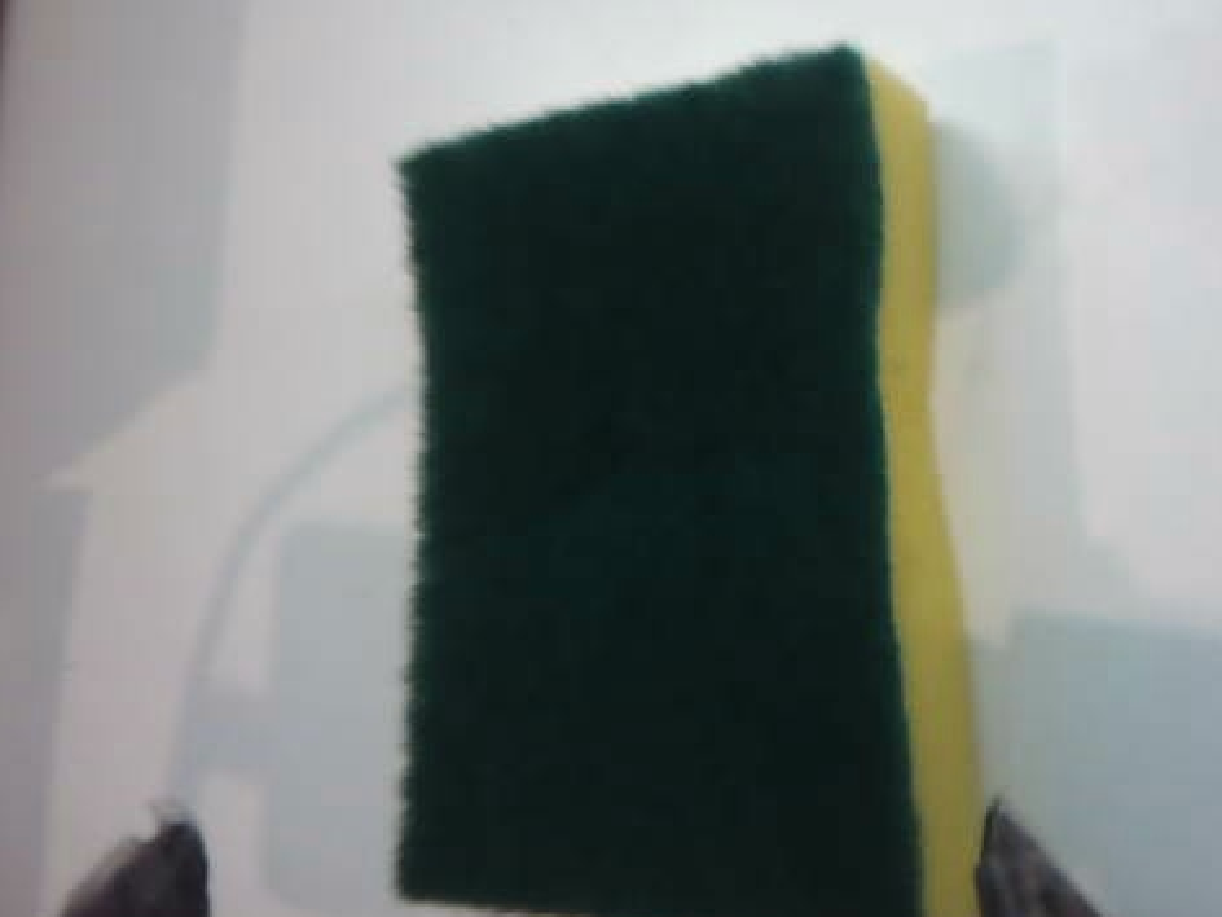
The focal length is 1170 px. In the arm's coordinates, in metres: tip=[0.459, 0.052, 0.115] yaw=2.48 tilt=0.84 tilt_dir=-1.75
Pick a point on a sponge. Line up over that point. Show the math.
Sponge: pixel (671, 529)
Where the gripper would land: (810, 756)
Gap right in the picture ~ -0.020 m
Gap up in the picture ~ 0.025 m
Picture right, in the arm's axes = (cos(yaw), sin(yaw)) = (cos(2.48), sin(2.48)) = (-0.789, 0.614)
Picture up, in the arm's axes = (-sin(yaw), cos(yaw)) = (-0.614, -0.789)
Move = gap right * picture right + gap up * picture up = -0.020 * (-0.789, 0.614) + 0.025 * (-0.614, -0.789) = (0.000, -0.032) m
Target = tip + move = (0.459, 0.052) + (0.000, -0.032) = (0.459, 0.020) m
Distance to move = sqrt(0.000**2 + (-0.032)**2) = 0.032 m
Lined up before moving (within 0.02 m)? 0.032 >= 0.02, so no
